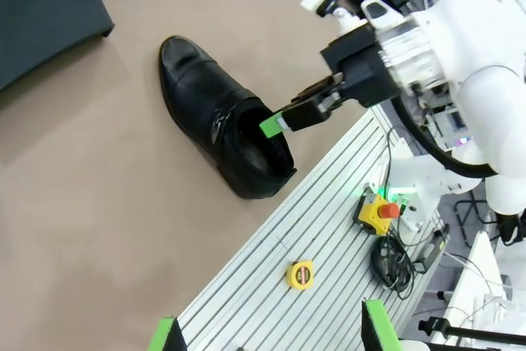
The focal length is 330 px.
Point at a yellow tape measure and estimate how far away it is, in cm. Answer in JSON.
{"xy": [300, 273], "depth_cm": 69.8}
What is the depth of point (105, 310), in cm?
37.9
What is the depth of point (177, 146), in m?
0.444
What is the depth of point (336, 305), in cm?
77.3
